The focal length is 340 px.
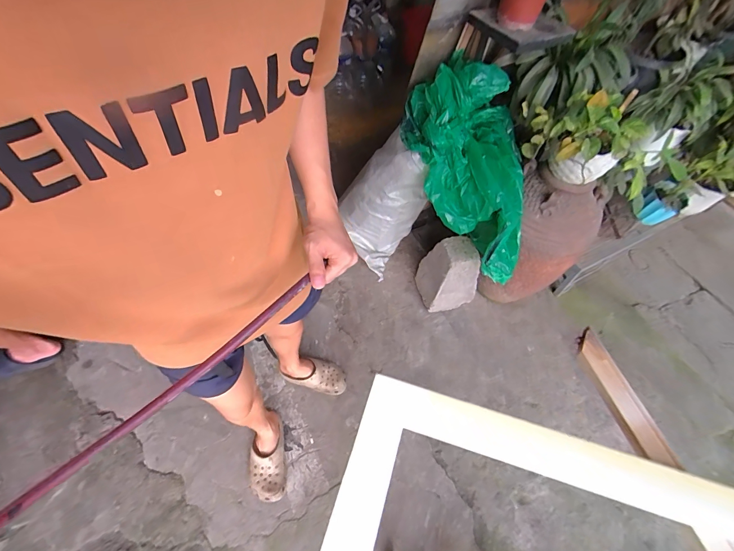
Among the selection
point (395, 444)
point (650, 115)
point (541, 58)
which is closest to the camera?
point (395, 444)

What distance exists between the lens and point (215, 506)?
106.3 centimetres

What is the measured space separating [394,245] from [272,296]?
1078 millimetres

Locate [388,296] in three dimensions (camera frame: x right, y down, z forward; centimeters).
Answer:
(9.2, 9.0, 150.8)

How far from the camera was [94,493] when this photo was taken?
1.05m

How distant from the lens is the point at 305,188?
1.658 feet

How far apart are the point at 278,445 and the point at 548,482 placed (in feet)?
3.01

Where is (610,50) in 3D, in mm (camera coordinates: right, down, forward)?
(720, -665, 1018)

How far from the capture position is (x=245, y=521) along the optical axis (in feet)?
3.43

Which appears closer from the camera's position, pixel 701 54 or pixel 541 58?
pixel 541 58

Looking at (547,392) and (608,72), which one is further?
(547,392)

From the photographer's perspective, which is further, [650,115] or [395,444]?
[650,115]

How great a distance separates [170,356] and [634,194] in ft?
4.30

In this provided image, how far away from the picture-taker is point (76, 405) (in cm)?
120.9

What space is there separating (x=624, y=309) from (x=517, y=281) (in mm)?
724

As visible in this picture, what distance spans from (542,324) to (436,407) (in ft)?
4.40

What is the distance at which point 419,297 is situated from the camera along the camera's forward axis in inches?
58.88

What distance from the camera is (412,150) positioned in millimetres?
1099

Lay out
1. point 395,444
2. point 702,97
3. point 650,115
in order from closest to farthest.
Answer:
point 395,444
point 702,97
point 650,115

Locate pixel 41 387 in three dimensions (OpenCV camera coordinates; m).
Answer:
(-1.197, 0.413, 1.265)

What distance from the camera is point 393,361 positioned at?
1358mm

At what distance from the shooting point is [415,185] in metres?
1.26

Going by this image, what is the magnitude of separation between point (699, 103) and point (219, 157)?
1562 millimetres
